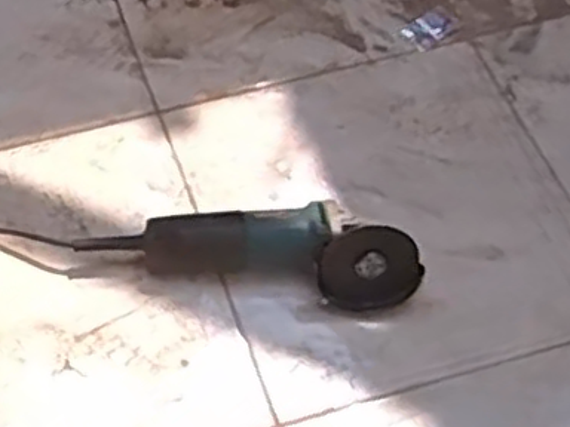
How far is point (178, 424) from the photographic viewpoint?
89.7cm

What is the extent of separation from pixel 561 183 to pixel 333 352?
34.7 cm

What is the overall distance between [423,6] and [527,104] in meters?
0.185

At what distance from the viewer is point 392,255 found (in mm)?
941

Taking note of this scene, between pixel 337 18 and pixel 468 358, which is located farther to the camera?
pixel 337 18

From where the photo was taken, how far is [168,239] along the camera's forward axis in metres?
0.971

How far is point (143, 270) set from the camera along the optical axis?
0.963 m

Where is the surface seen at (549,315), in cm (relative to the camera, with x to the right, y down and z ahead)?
(26.7, 10.6, 101.7)

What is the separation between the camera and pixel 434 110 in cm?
114.6

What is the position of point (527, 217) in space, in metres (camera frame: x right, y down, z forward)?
(0.261, 0.005, 1.084)

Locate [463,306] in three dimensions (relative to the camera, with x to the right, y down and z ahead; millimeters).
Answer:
(180, 97, 1005)

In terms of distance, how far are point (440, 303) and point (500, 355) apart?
0.256 feet

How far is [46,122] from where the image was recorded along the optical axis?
41.93 inches

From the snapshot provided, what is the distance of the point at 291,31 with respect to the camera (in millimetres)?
1183

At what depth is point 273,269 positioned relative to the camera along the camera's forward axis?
3.131ft

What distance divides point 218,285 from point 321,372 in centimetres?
13.5

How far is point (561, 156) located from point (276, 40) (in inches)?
14.07

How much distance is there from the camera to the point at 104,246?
0.974 meters

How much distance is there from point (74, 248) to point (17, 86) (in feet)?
0.781

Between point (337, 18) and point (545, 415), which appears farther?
point (337, 18)
